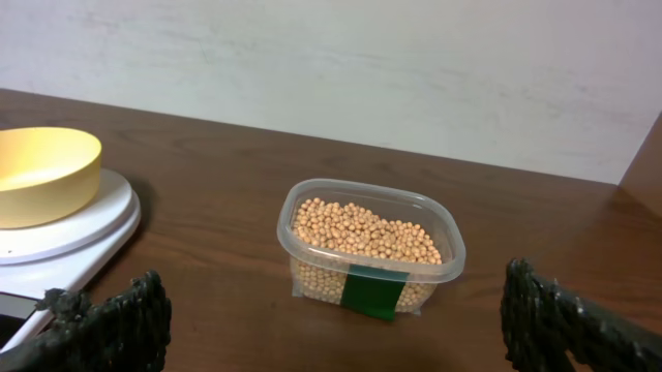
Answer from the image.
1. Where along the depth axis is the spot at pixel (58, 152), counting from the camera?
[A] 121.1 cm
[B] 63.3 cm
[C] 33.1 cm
[C]
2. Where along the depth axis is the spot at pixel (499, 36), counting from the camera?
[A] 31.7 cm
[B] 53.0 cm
[B]
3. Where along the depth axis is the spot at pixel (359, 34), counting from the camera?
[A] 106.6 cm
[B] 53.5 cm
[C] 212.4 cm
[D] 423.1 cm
[B]
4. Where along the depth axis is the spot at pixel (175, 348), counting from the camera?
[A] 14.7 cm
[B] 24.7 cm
[B]
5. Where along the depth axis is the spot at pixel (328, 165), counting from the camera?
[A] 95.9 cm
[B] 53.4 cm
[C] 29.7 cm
[B]
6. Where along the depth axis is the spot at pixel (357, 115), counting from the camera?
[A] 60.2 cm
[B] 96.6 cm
[A]
